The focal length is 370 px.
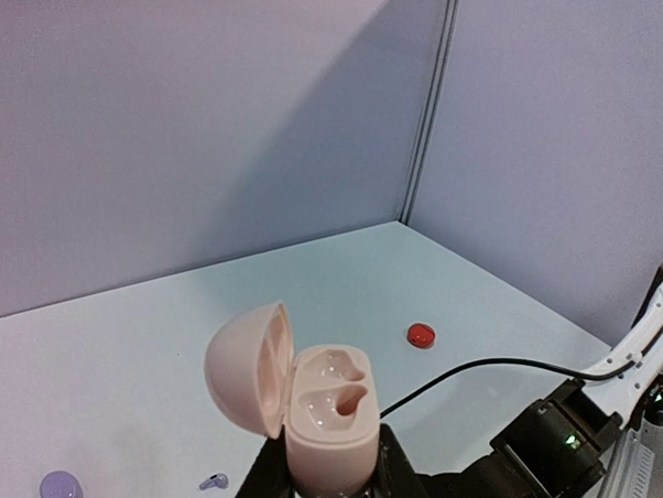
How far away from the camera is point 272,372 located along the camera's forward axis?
0.076 m

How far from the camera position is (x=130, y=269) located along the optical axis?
61.3 centimetres

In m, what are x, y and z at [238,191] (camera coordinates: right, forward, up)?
(-0.180, 0.705, 0.112)

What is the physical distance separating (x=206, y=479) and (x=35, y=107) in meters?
0.534

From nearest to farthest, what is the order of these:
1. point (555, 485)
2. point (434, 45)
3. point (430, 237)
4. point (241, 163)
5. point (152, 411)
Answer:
point (555, 485), point (152, 411), point (241, 163), point (434, 45), point (430, 237)

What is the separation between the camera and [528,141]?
811mm

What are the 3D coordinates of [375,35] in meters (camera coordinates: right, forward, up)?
(0.098, 0.744, 0.476)

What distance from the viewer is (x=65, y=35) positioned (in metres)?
0.370

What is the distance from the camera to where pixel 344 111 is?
79.2 centimetres

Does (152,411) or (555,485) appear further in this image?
(152,411)

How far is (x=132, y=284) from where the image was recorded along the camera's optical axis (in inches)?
24.54

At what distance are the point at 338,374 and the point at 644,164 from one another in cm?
88.3

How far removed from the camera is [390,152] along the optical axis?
96.8 cm

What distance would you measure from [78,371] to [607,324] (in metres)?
1.072

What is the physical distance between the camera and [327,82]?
724 mm

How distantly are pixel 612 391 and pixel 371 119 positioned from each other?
2.549ft

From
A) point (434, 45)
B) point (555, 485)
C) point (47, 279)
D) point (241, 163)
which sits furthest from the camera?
point (434, 45)

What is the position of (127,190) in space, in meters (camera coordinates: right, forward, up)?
(-0.334, 0.548, 0.096)

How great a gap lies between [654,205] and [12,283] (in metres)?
1.249

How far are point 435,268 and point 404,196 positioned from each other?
314mm

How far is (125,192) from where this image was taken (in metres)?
0.548

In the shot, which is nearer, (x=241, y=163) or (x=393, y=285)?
(x=241, y=163)

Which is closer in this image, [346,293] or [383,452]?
[383,452]
